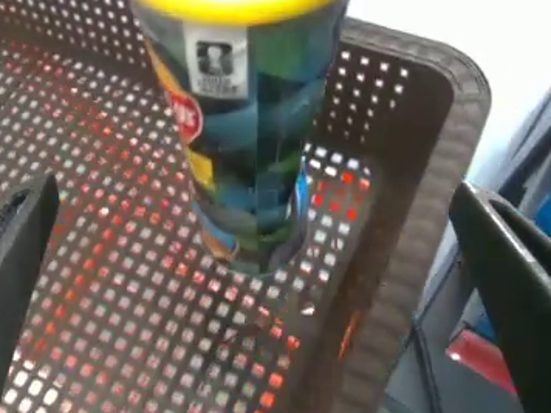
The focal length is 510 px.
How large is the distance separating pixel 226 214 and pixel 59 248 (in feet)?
0.546

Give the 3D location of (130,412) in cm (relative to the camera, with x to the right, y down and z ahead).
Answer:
(-8.2, 11.7, 27.6)

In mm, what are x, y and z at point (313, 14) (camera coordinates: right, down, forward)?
(8, -43, 118)

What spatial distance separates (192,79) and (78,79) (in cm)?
27.9

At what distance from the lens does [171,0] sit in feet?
0.356

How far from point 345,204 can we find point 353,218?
1.0 cm

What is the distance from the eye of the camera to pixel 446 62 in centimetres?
27.5

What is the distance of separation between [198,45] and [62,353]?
0.787ft

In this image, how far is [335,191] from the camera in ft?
1.082

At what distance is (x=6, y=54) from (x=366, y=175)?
11.57 inches

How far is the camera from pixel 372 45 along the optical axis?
0.924 feet

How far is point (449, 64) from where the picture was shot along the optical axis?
0.274m

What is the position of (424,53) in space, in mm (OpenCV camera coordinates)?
(76, -80, 277)

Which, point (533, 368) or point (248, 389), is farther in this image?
point (248, 389)

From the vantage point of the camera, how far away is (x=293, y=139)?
0.554 feet

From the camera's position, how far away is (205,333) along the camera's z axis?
295mm

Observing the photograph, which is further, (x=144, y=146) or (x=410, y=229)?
(x=144, y=146)

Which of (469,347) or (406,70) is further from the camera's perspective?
(469,347)

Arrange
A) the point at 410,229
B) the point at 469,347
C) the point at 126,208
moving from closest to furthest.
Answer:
the point at 410,229, the point at 126,208, the point at 469,347

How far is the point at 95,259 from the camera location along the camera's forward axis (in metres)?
0.315

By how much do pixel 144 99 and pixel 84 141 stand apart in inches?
2.12

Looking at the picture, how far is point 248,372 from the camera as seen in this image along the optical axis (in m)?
0.286

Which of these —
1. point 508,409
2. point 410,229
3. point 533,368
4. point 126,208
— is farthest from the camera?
point 508,409
